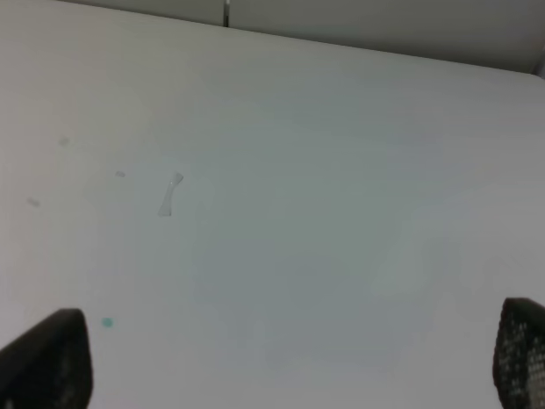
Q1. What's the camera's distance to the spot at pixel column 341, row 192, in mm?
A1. The distance from the camera to the spot at pixel column 341, row 192 is 508 millimeters.

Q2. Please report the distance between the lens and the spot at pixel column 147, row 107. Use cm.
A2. The spot at pixel column 147, row 107 is at a depth of 55.0 centimeters.

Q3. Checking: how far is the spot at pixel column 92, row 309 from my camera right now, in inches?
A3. The distance from the camera to the spot at pixel column 92, row 309 is 15.8 inches.

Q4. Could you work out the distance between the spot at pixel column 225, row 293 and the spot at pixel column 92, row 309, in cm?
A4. Taking depth into account, the spot at pixel column 225, row 293 and the spot at pixel column 92, row 309 are 9.9 centimeters apart.

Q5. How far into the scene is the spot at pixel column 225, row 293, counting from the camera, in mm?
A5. Relative to the camera, the spot at pixel column 225, row 293 sits at a depth of 422 millimeters.

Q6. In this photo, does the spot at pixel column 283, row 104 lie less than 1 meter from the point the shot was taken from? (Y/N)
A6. Y

